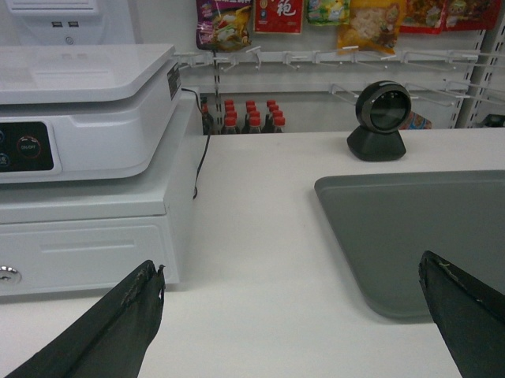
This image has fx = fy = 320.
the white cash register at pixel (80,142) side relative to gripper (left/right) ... left
